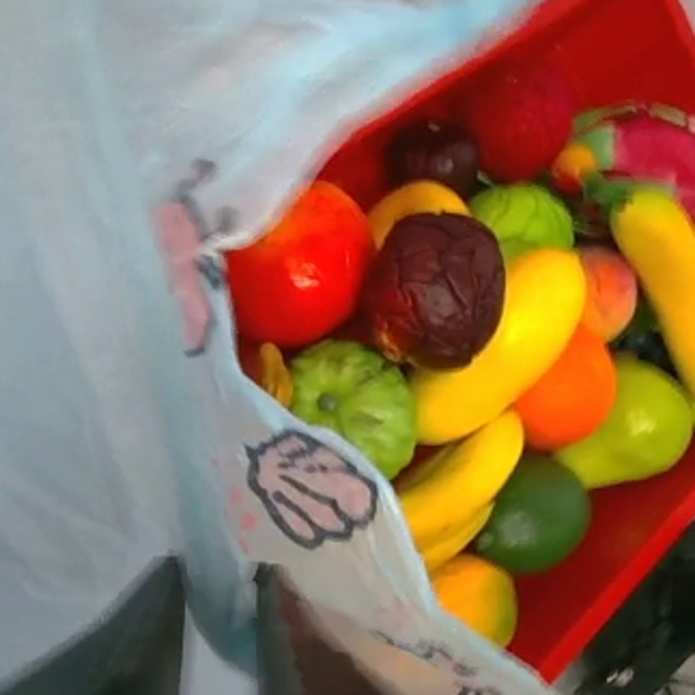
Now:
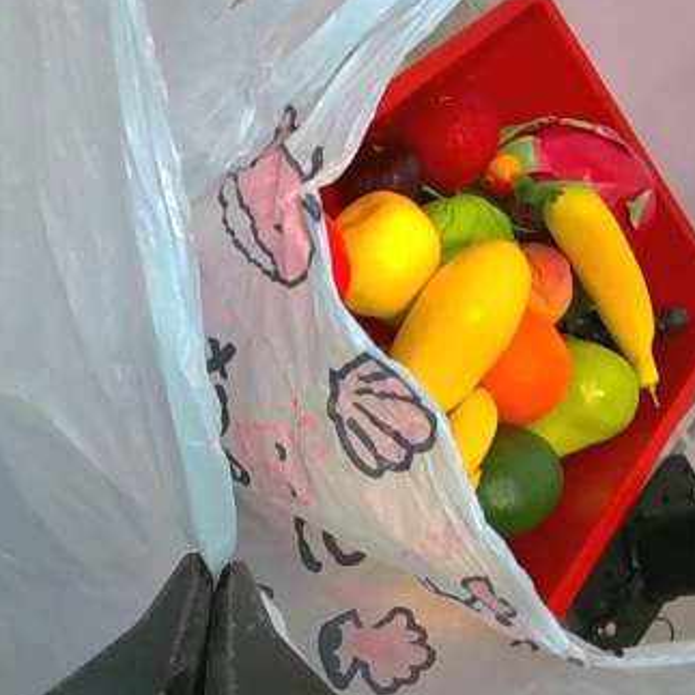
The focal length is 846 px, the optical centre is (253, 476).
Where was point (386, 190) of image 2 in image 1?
[433, 176]
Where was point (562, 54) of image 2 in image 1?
[666, 31]
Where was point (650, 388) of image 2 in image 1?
out of view
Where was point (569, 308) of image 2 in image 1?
[629, 324]
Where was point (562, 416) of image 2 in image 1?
[600, 445]
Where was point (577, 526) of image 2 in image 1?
[597, 572]
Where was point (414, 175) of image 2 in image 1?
[468, 162]
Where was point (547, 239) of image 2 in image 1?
[612, 246]
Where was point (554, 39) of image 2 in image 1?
[658, 13]
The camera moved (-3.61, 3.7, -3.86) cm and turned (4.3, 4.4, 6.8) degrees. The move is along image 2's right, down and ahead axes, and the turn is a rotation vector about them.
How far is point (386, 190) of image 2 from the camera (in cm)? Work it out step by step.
Match in image 1: (433, 176)
Lens distortion: small
With the camera's turn undone = (433, 176) rotated by (-4.3, -4.4, -6.8) degrees = (331, 234)
Shift in x = 331 − 386 = -55 px
Pixels from centre = 331 − 253 = 78 px
Depth = (focal length × move right − pixels from centre × move ahead) ÷ shift = (846 × (-3.61) − 78 × (-3.86)) ÷ (-55) = (-3054.06 − (-301.08)) ÷ (-55) = -2752.98 ÷ (-55) = 50.1 cm
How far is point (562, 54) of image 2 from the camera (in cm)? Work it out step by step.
Match in image 1: (666, 31)
Lens distortion: small
With the camera's turn undone = (666, 31) rotated by (-4.3, -4.4, -6.8) degrees = (528, 83)
Shift in x = 528 − 562 = -34 px
Pixels from centre = 528 − 253 = 275 px
Depth = (focal length × move right − pixels from centre × move ahead) ÷ shift = (846 × (-3.61) − 275 × (-3.86)) ÷ (-34) = (-3054.06 − (-1061.5)) ÷ (-34) = -1992.56 ÷ (-34) = 58.6 cm
